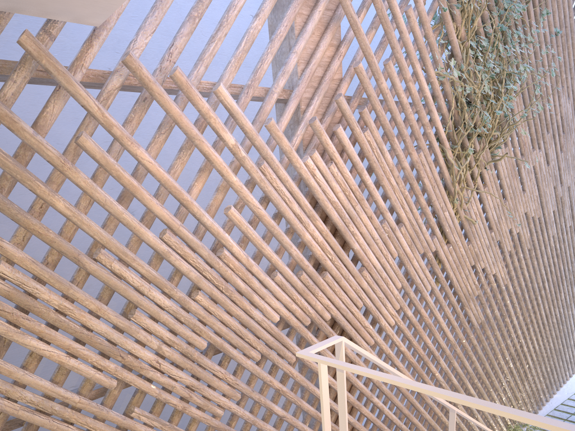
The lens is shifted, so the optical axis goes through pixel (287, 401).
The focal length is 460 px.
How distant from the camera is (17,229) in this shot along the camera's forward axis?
3.53 ft

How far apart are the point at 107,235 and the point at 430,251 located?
1.69 m

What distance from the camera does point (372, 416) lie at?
7.45ft

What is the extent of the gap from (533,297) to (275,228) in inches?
113

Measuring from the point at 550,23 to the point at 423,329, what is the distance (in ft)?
6.59

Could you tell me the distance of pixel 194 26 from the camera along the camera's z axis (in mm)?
1261

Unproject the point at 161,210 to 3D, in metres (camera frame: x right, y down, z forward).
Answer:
(-0.34, -0.51, 1.24)

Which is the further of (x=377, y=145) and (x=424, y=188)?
(x=424, y=188)

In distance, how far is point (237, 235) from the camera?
3239mm

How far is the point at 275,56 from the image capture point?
1628 mm

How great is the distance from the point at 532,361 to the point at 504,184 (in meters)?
1.91

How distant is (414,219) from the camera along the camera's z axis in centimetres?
216

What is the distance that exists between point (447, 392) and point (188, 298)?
0.91 meters

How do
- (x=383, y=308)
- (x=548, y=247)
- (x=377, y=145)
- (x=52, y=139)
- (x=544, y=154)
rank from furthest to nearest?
1. (x=548, y=247)
2. (x=544, y=154)
3. (x=52, y=139)
4. (x=383, y=308)
5. (x=377, y=145)

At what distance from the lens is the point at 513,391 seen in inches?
151

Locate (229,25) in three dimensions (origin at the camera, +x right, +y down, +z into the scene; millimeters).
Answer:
(-168, -1083, 1332)

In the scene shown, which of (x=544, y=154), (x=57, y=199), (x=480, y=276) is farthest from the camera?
(x=544, y=154)

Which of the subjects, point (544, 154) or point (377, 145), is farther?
point (544, 154)

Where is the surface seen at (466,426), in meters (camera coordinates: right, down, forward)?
(1.31, 0.19, 3.38)

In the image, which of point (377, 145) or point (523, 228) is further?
point (523, 228)

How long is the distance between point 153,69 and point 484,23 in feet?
5.77

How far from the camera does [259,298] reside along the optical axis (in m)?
1.57

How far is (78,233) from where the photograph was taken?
2.59m
